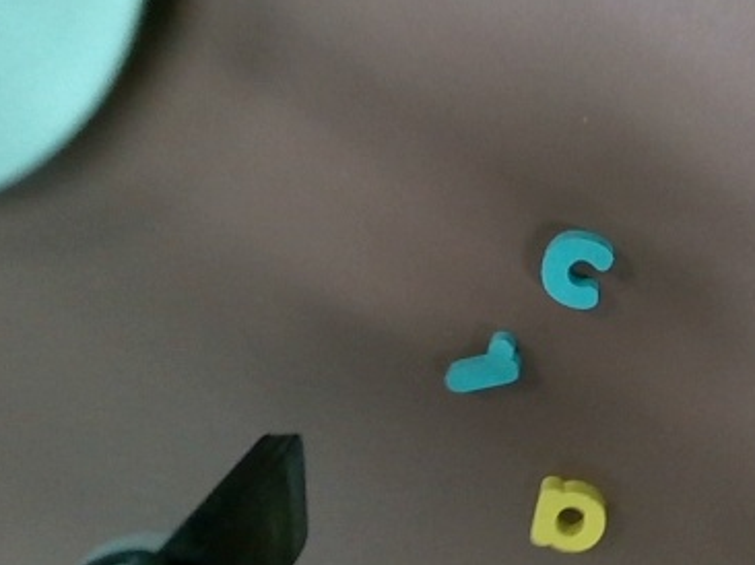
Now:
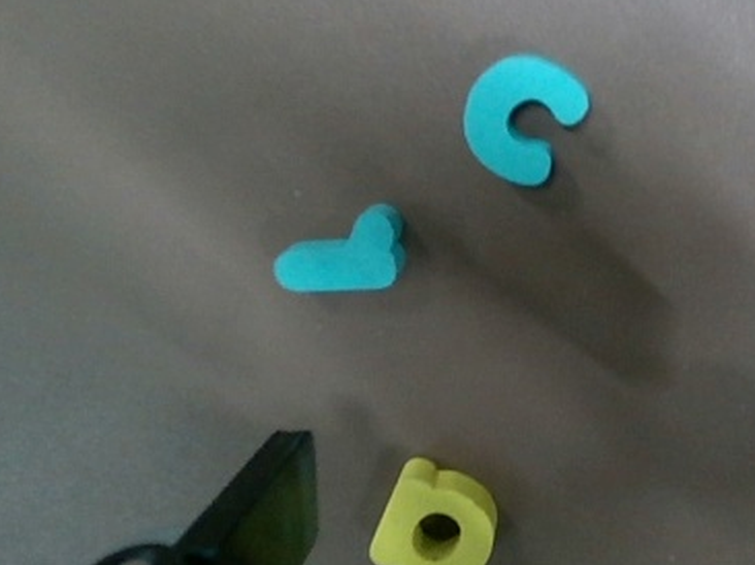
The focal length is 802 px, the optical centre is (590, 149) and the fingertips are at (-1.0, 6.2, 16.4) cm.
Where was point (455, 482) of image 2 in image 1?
[576, 486]
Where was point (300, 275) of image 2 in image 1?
[461, 381]
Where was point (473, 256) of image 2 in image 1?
[562, 354]
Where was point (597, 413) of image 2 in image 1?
[655, 433]
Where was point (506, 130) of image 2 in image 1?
[568, 279]
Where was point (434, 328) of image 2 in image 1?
[547, 400]
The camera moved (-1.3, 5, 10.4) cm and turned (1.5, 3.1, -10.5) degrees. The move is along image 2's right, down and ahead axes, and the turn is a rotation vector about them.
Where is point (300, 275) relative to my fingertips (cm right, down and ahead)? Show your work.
Match in image 1: (461, 381)
Lens distortion: small
With the camera's turn undone = (461, 381) rotated by (-1.5, -3.1, 10.5) degrees = (372, 375)
Disparity in y = 375 − 275 = 100 px
Pixels from centre = 375 − 149 = 226 px
Depth = (focal length × move down − pixels from centre × move ahead) / disparity = (802 × 5 − 226 × 10.4) / 100 = (4010 − 2350.4) / 100 = 1659.6 / 100 = 16.6 cm
Right of the camera = (x − centre x) × depth / focal length = (300 − 590) × 16.6 / 802 = -6.0 cm
Down from the camera = (y − centre y) × depth / focal length = (275 − 149) × 16.6 / 802 = 2.6 cm
From the fingertips = (right, down, depth) − fingertips = (-6.0, 2.6, 16.6) − (-1.0, 6.2, 16.4) = (-5.0, -3.6, 0.2) cm
Between the fingers? no
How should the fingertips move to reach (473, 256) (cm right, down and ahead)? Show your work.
Match in image 1: (562, 354)
Lens distortion: small
With the camera's turn undone = (562, 354) rotated by (-1.5, -3.1, 10.5) degrees = (479, 365)
Disparity in y = 365 − 256 = 109 px
Pixels from centre = 365 − 149 = 216 px
Depth = (focal length × move down − pixels from centre × move ahead) / disparity = (802 × 5 − 216 × 10.4) / 109 = (4010 − 2246.4) / 109 = 1763.6 / 109 = 16.2 cm
Right of the camera = (x − centre x) × depth / focal length = (473 − 590) × 16.2 / 802 = -2.4 cm
Down from the camera = (y − centre y) × depth / focal length = (256 − 149) × 16.2 / 802 = 2.2 cm
From the fingertips = (right, down, depth) − fingertips = (-2.4, 2.2, 16.2) − (-1.0, 6.2, 16.4) = (-1.4, -4.0, -0.2) cm
Between the fingers? no
